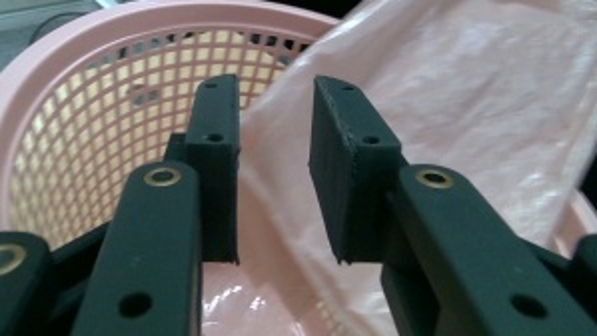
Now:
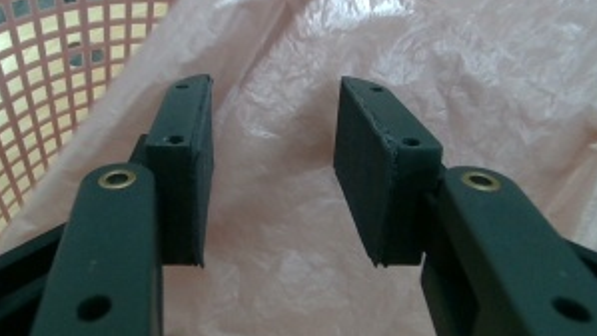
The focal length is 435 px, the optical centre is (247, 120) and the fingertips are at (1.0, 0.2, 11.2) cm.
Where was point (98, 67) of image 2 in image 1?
[153, 105]
